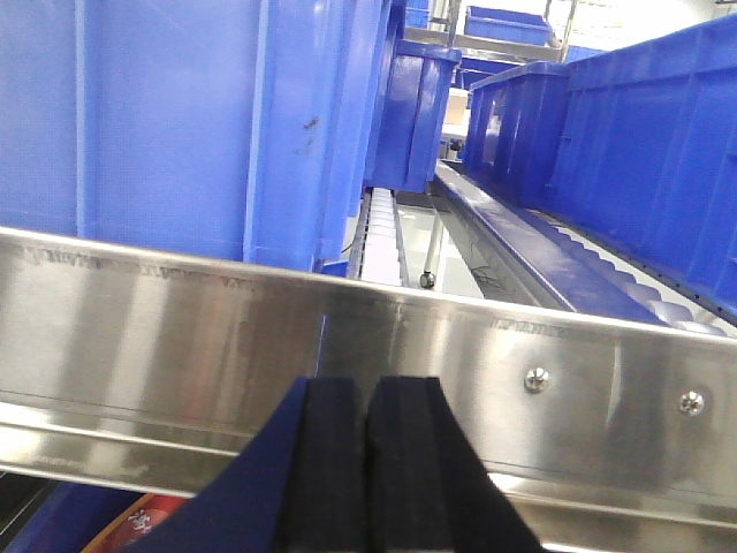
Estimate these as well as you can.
estimated depth of the ribbed blue crate wall located at (162,115)	223 millimetres
depth at the steel rail located at (172,322)	222 millimetres
camera-to-point (464,389) distance	223 millimetres
which nearer point (276,118) vs point (736,198)	point (276,118)
z offset point (553,131) from point (728,159)	308 millimetres
point (510,198) camera range	695 millimetres
point (276,118) → point (510,198) length	521 millimetres
straight-line distance the ribbed blue crate wall located at (162,115) to the steel rail located at (172,322)	81 millimetres
